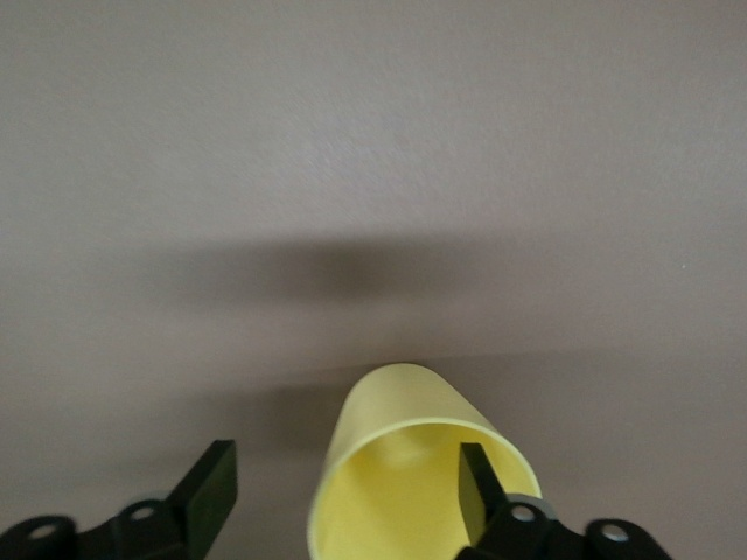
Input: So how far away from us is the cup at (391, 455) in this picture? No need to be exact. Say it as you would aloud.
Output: Twenty-three centimetres.
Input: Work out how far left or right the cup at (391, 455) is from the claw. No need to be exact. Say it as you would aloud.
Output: Two centimetres right.
